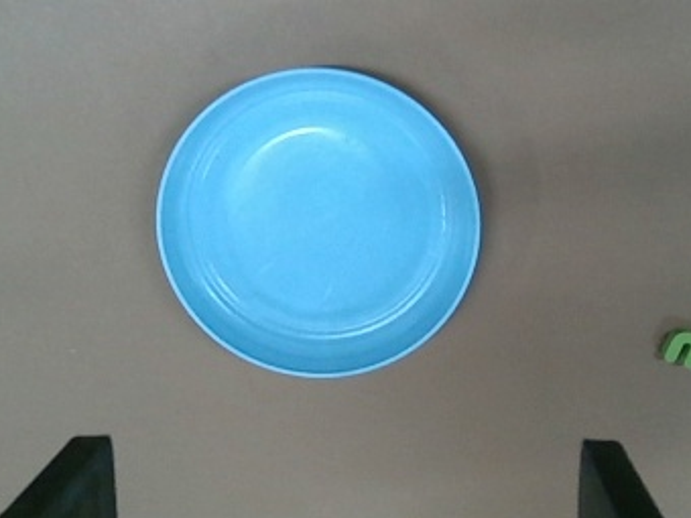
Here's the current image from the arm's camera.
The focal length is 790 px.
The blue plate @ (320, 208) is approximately 0.198 m in width.
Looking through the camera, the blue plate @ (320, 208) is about 0.504 m away.
